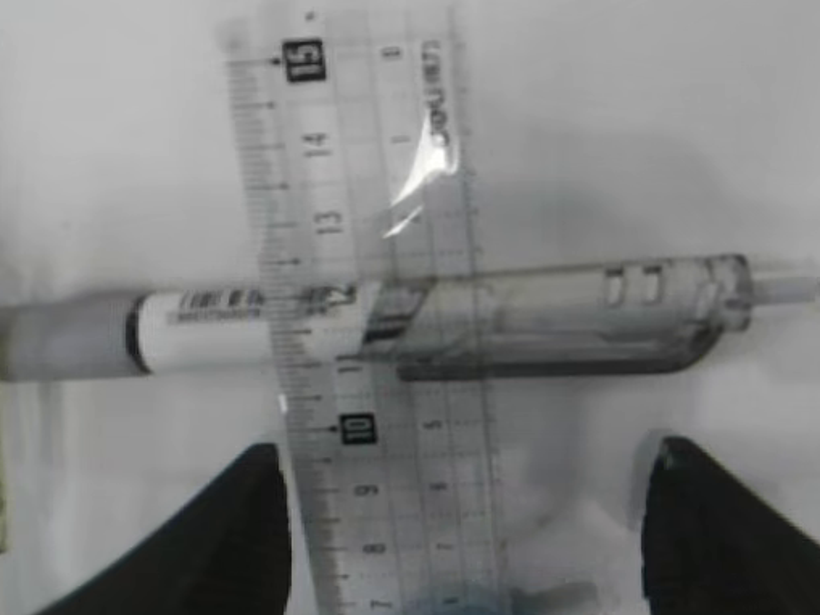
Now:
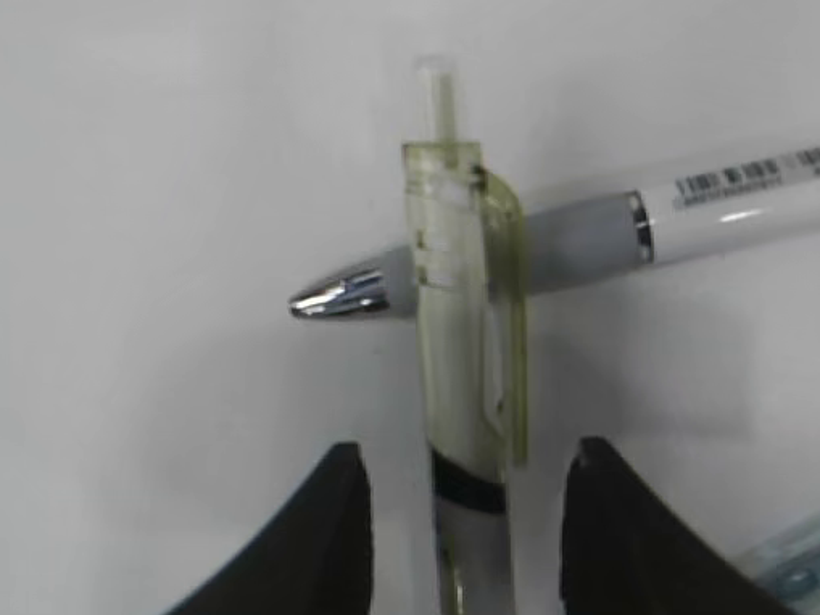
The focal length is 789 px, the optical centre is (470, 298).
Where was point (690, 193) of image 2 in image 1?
[187, 309]
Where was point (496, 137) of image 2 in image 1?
[22, 206]
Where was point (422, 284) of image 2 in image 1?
out of view
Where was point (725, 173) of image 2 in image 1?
[232, 294]
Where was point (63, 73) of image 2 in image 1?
out of view
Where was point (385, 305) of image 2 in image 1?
out of view
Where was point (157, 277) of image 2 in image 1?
out of view
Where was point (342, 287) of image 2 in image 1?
out of view
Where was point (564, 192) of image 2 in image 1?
[92, 272]
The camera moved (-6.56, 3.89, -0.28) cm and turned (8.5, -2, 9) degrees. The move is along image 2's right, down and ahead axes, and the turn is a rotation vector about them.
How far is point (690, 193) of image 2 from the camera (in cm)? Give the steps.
Same point in image 1: (187, 309)
Lens distortion: small
Corrected for the turn = (187, 309) rotated by (-8.5, 2, -9) degrees = (228, 468)
Shift in x = 228 - 690 = -462 px
Pixels from centre = 228 - 470 = -242 px
Depth = (focal length × move right - pixels from centre × move ahead) / shift = (789 × (-6.56) - (-242) × (-0.28)) / (-462) = (-5175.84 - 67.76) / (-462) = -5243.6 / (-462) = 11.3 cm
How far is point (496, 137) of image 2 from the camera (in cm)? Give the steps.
Same point in image 1: (22, 206)
Lens distortion: small
Corrected for the turn = (22, 206) rotated by (-8.5, 2, -9) degrees = (58, 391)
Shift in x = 58 - 496 = -438 px
Pixels from centre = 58 - 470 = -412 px
Depth = (focal length × move right - pixels from centre × move ahead) / shift = (789 × (-6.56) - (-412) × (-0.28)) / (-438) = (-5175.84 - 115.36) / (-438) = -5291.2 / (-438) = 12.1 cm
